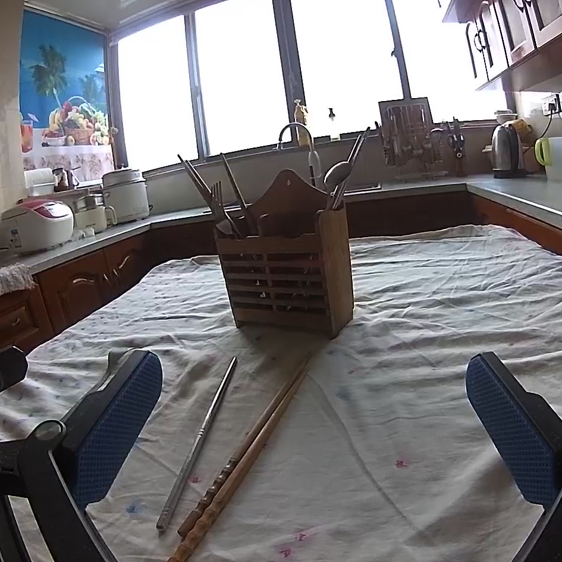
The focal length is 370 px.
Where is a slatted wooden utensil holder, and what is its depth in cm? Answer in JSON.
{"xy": [285, 277], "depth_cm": 40.5}
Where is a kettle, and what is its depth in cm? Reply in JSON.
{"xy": [506, 148], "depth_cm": 132.2}
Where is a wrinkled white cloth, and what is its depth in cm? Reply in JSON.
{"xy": [381, 497], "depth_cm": 17.3}
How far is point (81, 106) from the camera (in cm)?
195.5
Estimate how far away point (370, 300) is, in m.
0.478
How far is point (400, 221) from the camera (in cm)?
141.6
